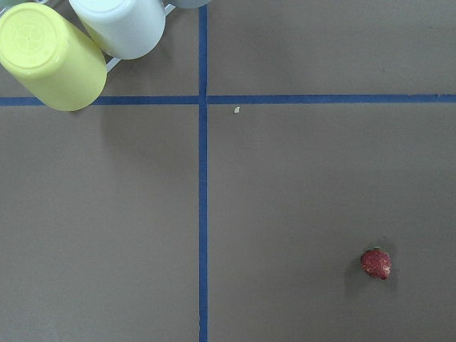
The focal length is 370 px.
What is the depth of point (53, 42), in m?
0.27
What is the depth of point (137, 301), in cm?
43.2
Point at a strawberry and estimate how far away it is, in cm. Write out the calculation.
Pixel: (376, 262)
Opposite edges: (365, 252), (388, 274)
Span in pixels = sqrt((388 - 365)^2 + (274 - 252)^2) = 32 px
Actual span: about 3.2 cm
Distance = focal length * actual span / span in pixels = 370 * 3.2 / 32 = 37.0 cm
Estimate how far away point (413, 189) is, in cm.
42.2
